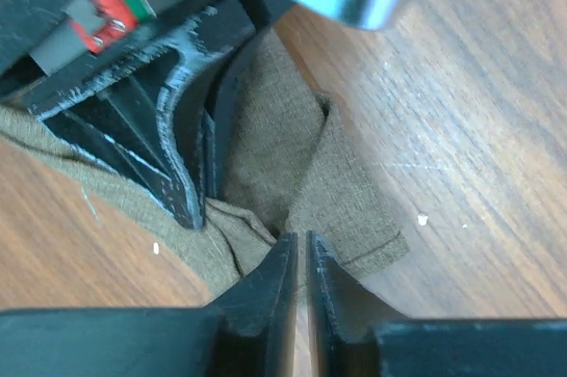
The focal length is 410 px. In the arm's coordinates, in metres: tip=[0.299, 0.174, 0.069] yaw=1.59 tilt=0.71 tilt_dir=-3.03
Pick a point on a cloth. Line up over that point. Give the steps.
Cloth: pixel (297, 176)
Going straight down, the gripper lands at: (308, 214)
Error right in the image ≈ -0.006 m
Error up in the image ≈ 0.017 m
Image right, in the arm's axes = (cos(yaw), sin(yaw)) = (cos(1.59), sin(1.59)) = (-0.019, 1.000)
Image up, in the arm's axes = (-sin(yaw), cos(yaw)) = (-1.000, -0.019)
Move = error right × image right + error up × image up = -0.006 × (-0.019, 1.000) + 0.017 × (-1.000, -0.019) = (-0.017, -0.006) m
Goal = tip + move = (0.299, 0.174) + (-0.017, -0.006) = (0.282, 0.168) m
Distance to move = √((-0.017)² + (-0.006)²) = 0.018 m
Lined up to begin with (within 0.02 m)? 0.018 < 0.02, so yes
